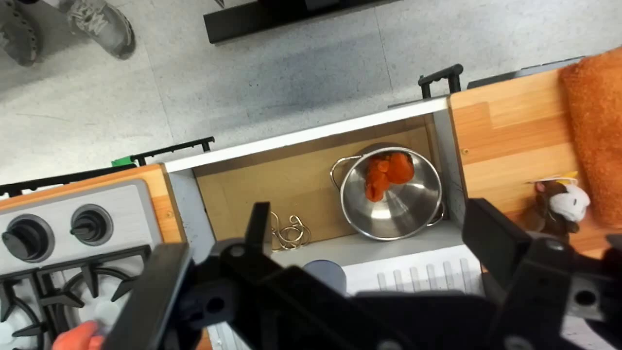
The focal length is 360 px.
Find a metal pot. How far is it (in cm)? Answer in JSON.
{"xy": [389, 219], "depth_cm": 45.4}
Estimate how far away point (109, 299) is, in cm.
40.1
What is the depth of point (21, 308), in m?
0.419
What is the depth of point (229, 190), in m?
0.490
